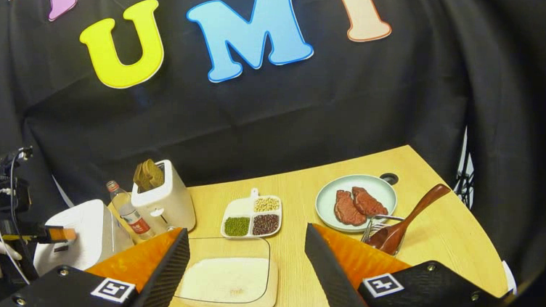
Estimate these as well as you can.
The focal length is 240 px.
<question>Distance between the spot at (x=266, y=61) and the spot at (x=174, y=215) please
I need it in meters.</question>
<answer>0.559</answer>
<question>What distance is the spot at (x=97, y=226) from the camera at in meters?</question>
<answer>0.386</answer>
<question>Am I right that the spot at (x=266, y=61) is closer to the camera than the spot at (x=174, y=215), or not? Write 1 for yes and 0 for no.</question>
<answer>0</answer>
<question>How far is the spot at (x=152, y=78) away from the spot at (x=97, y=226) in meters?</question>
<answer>0.531</answer>
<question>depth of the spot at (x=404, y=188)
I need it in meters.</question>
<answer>0.565</answer>
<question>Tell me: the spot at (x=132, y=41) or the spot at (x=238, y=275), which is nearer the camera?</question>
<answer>spot at (x=238, y=275)</answer>
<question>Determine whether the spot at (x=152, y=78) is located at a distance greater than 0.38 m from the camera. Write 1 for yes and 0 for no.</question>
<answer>1</answer>
